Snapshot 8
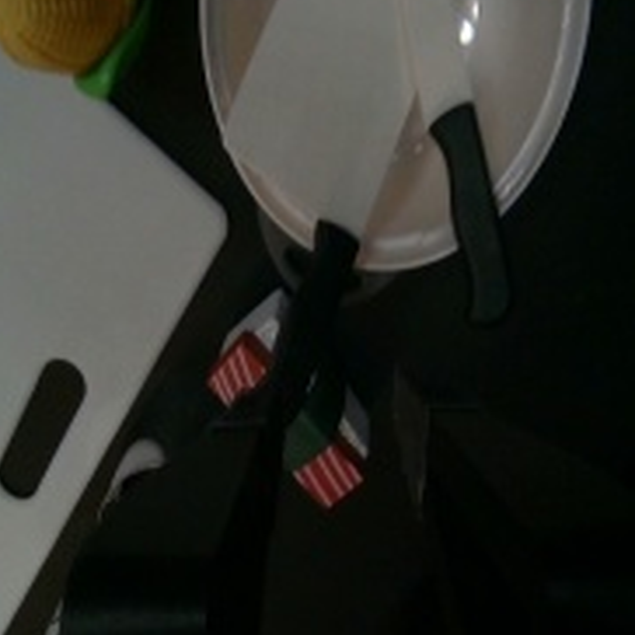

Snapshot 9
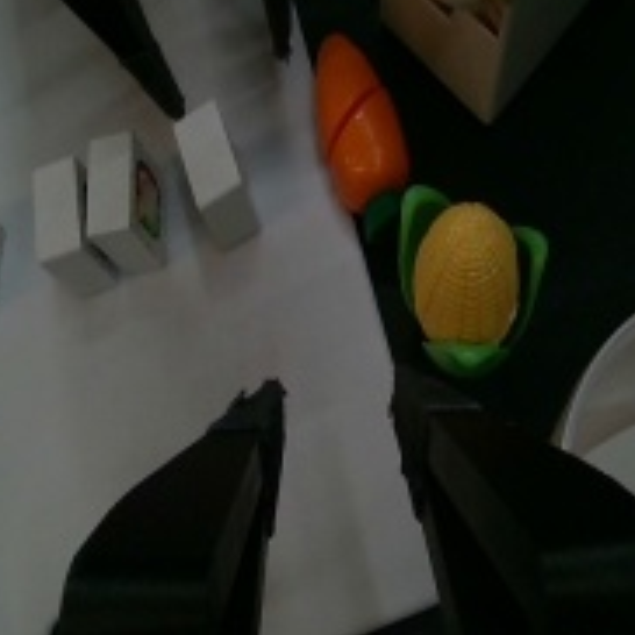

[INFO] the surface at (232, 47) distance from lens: 30.9 centimeters
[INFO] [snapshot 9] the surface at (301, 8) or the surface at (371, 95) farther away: The surface at (301, 8)
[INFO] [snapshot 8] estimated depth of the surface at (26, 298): 26.2 centimeters
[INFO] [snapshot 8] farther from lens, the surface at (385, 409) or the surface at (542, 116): The surface at (385, 409)
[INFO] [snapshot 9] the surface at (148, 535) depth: 8.1 centimeters
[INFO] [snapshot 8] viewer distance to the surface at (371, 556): 32.4 centimeters
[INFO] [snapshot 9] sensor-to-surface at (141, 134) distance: 30.3 centimeters
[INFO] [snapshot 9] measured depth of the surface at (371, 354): 25.7 centimeters
